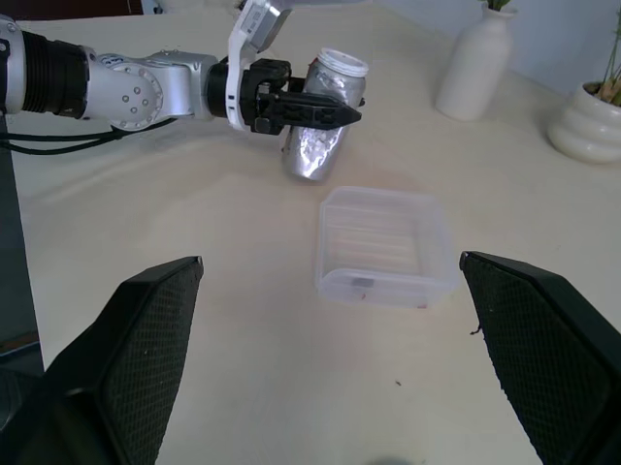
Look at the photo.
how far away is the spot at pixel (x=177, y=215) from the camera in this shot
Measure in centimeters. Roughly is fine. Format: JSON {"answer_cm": 36}
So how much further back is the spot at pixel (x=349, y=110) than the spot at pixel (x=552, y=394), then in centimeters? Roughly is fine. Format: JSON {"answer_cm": 27}
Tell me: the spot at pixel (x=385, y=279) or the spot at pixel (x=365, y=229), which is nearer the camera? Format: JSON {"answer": "spot at pixel (x=385, y=279)"}
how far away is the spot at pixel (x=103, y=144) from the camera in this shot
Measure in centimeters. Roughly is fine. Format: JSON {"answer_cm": 42}
